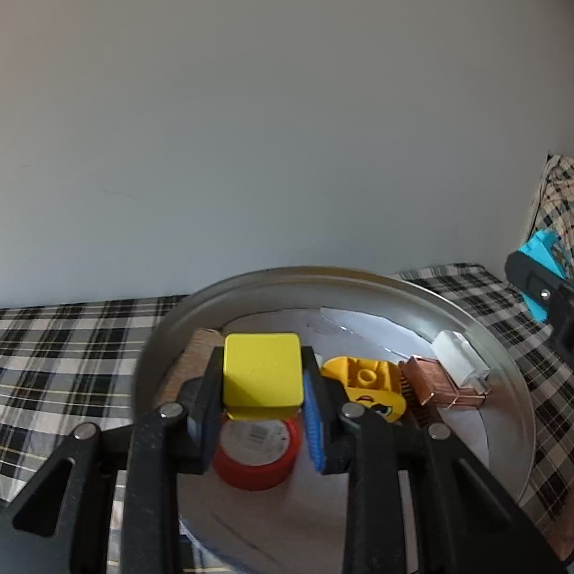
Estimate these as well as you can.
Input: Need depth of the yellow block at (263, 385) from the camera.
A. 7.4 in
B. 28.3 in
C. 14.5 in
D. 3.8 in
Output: D
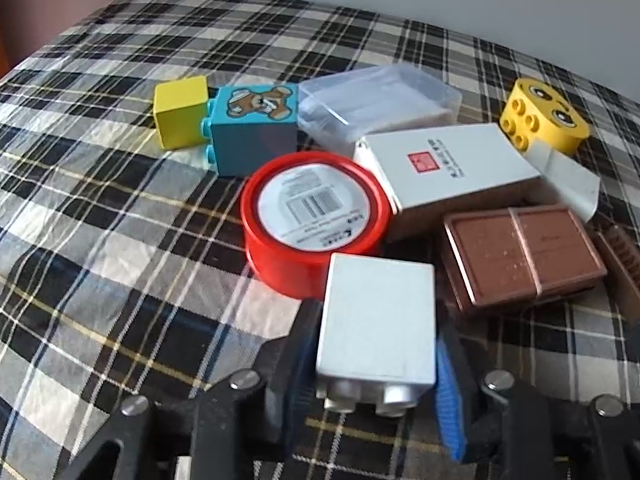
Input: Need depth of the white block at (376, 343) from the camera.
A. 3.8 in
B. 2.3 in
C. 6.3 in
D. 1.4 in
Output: A
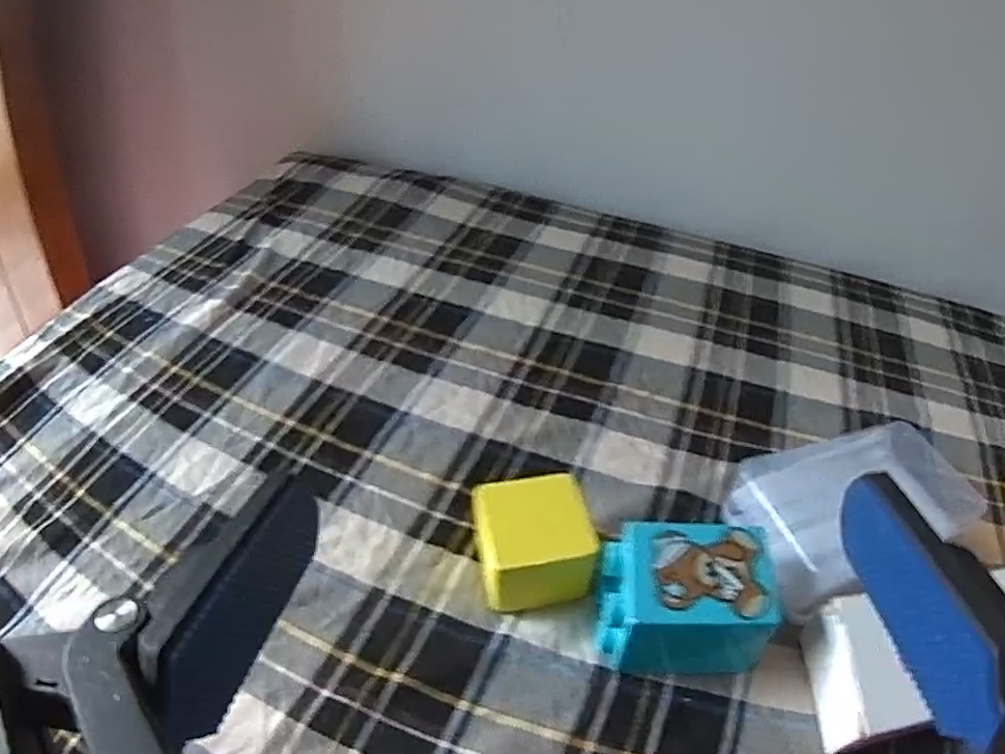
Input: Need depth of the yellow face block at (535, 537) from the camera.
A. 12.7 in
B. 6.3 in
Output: B
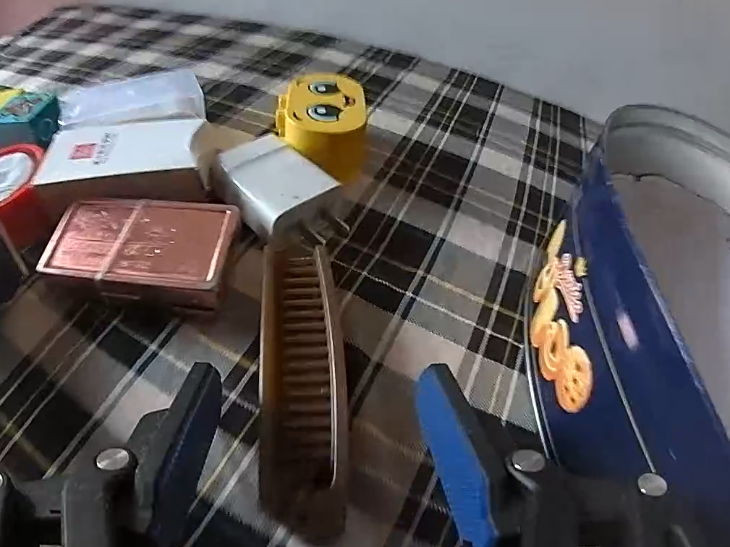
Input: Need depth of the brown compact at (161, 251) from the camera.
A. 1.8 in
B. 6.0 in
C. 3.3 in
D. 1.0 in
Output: B
